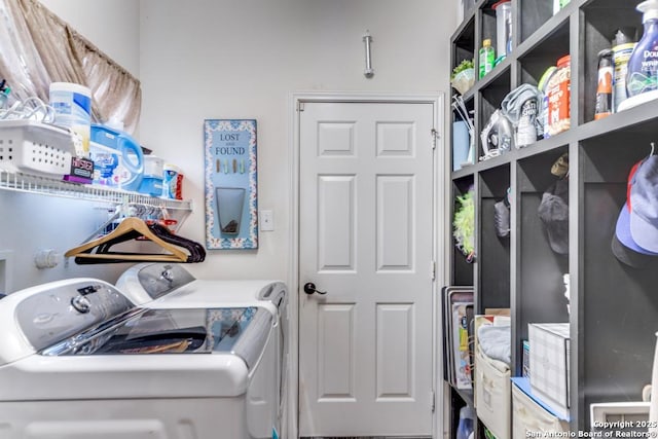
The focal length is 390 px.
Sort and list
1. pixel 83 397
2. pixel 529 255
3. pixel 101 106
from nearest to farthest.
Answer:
pixel 83 397, pixel 529 255, pixel 101 106

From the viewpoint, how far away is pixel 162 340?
1036 mm

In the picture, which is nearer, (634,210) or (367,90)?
(634,210)

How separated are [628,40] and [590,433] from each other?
1.12 m

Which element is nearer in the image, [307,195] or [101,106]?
[101,106]

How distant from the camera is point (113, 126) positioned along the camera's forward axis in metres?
1.80

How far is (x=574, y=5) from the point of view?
1.16 m

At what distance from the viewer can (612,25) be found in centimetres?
113

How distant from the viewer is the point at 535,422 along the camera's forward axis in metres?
1.30

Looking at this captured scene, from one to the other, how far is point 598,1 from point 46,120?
169 centimetres

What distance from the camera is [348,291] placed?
95.3 inches

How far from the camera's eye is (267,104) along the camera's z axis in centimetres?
240

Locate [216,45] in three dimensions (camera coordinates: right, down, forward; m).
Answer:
(-0.69, -1.06, 2.40)

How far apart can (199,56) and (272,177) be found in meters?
0.86

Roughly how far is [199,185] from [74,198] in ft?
2.86

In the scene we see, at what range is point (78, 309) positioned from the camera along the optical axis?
1.13 meters

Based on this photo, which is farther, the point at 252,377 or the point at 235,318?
the point at 235,318

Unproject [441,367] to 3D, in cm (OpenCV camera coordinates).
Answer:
(69, 91, 241)

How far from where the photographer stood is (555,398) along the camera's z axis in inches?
47.8

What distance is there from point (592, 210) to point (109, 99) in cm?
217

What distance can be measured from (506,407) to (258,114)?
197cm

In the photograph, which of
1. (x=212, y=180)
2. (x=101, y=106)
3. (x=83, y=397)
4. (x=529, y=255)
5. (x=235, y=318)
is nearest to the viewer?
(x=83, y=397)

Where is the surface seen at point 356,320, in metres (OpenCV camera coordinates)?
(0.17, 0.62, 2.42)
